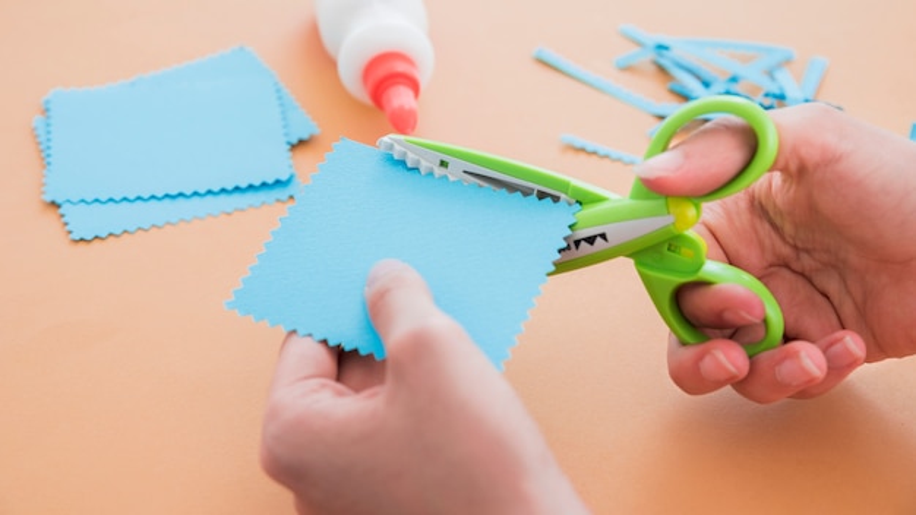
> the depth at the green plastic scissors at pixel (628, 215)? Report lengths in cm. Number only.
41.8
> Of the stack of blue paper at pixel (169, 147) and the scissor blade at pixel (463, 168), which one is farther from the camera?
stack of blue paper
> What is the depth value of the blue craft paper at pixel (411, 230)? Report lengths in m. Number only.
0.431
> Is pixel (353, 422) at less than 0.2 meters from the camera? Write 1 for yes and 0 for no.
0
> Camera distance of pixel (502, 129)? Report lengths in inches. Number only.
22.3
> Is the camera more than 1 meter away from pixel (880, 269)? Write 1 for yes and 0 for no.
0
